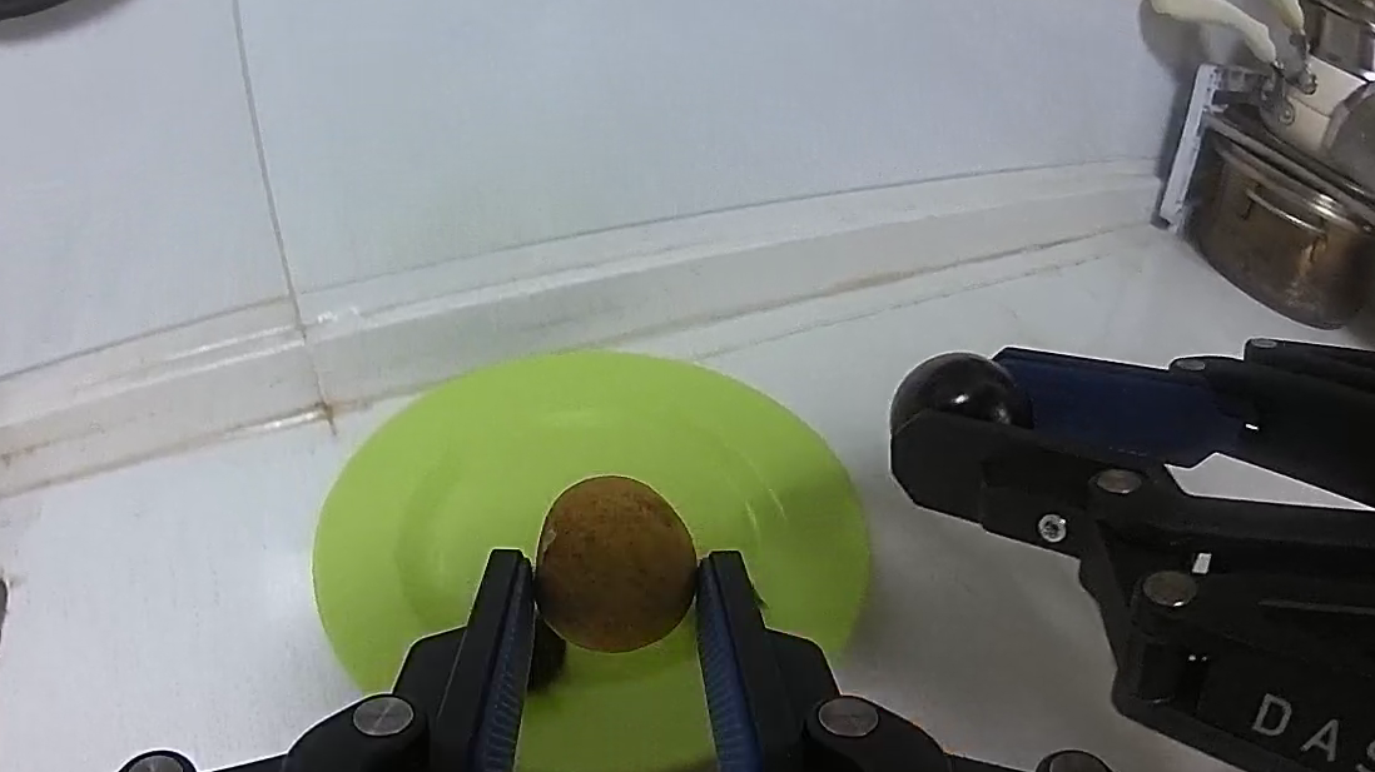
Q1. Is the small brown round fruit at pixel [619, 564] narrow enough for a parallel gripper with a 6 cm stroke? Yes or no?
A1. yes

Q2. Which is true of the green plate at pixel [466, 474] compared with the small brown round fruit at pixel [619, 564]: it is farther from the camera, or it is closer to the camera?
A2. farther

